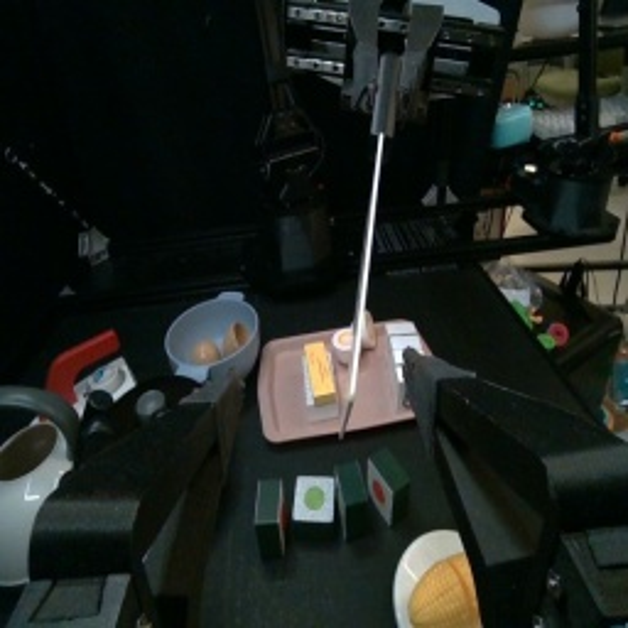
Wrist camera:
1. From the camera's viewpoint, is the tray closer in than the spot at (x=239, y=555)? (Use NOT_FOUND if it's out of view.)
no
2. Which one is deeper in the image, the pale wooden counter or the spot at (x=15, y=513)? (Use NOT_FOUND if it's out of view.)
NOT_FOUND
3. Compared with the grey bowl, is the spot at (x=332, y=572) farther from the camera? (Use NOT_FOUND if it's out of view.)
no
